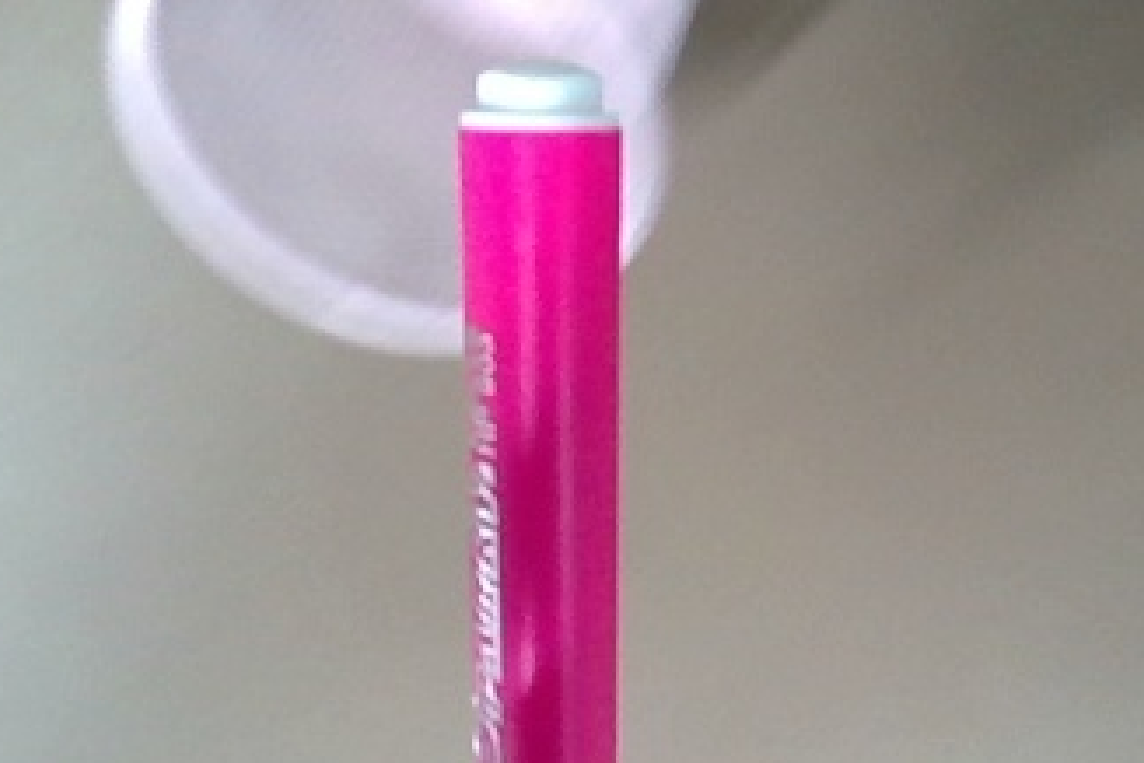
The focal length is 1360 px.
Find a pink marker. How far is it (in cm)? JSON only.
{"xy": [537, 141], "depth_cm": 11.9}
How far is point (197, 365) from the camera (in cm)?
42.3
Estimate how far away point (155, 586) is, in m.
0.542
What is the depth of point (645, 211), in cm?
20.9
